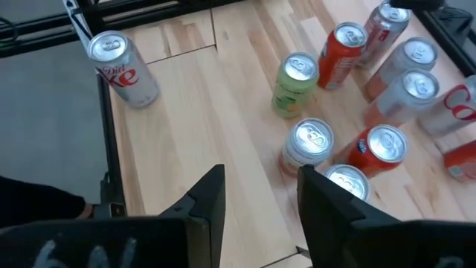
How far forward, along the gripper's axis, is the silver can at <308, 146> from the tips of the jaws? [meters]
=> That'd be 0.205 meters.
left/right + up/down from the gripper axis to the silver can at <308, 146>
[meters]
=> The sideways and vertical offset from the gripper's axis to the silver can at <308, 146> is 0.080 meters to the right and 0.073 meters down.
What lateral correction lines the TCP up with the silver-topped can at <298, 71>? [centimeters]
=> It's 7.8 centimeters to the right.
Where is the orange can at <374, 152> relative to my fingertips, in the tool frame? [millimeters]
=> The gripper should go 168 millimeters to the right, 79 millimeters down and 196 millimeters forward.
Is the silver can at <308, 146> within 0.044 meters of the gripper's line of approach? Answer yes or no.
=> No.
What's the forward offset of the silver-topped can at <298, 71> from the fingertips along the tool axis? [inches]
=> About 11.3 inches along the axis.
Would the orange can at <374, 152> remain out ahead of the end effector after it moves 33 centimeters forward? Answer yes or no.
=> No.
